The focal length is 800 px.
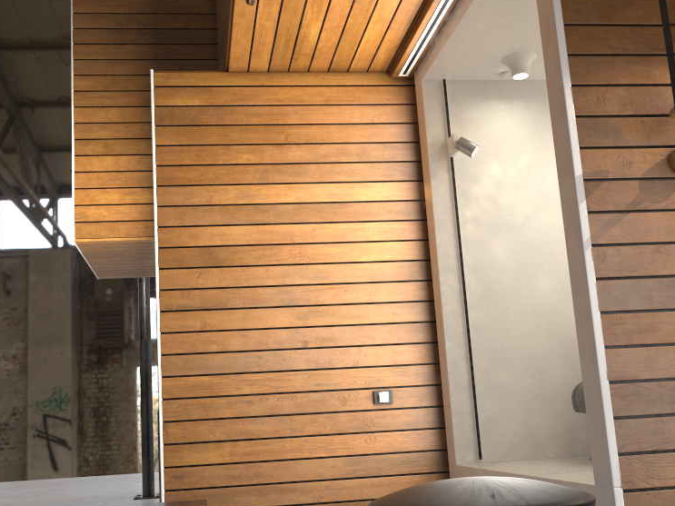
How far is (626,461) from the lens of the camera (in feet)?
10.0

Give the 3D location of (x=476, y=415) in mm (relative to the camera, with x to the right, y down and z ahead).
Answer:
(838, 984, 4891)

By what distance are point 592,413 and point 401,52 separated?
9.28ft

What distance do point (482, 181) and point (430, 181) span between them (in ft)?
1.14

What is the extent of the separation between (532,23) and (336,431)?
266cm

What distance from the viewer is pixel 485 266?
512 centimetres

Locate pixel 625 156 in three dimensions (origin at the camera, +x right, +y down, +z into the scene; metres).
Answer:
(1.16, -0.39, 3.33)

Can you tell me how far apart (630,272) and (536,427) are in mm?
1997

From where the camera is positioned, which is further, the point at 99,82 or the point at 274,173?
the point at 99,82

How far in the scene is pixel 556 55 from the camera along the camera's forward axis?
11.2ft

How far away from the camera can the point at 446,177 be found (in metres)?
5.20

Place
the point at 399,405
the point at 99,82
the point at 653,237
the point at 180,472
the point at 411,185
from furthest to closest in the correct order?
the point at 99,82 > the point at 411,185 > the point at 399,405 > the point at 180,472 > the point at 653,237

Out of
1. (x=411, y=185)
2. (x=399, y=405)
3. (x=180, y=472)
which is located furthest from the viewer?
(x=411, y=185)

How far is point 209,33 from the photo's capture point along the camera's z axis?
660cm

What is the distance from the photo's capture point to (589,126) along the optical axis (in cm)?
333

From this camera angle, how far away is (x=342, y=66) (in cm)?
536

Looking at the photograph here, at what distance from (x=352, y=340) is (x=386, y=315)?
0.89ft

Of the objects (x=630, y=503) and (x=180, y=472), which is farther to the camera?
(x=180, y=472)

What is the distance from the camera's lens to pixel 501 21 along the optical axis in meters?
4.61

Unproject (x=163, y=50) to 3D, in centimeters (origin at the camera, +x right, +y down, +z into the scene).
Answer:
(-141, -164, 650)

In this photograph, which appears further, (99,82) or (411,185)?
(99,82)

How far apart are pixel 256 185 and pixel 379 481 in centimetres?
200

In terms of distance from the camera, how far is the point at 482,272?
511cm
